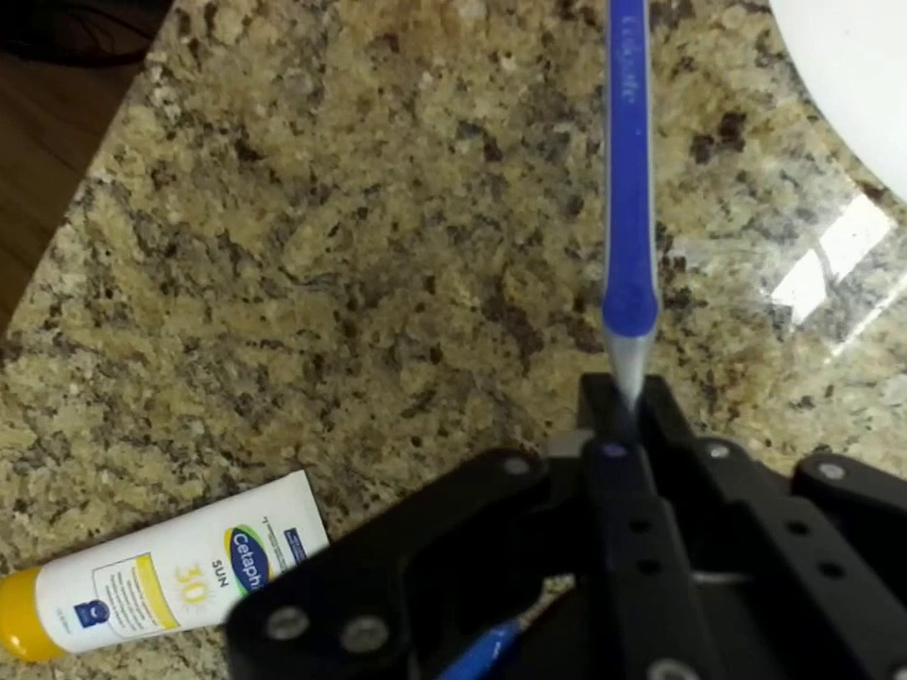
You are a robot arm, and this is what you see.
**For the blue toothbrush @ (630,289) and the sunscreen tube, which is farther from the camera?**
the sunscreen tube

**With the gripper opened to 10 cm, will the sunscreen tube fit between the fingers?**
yes

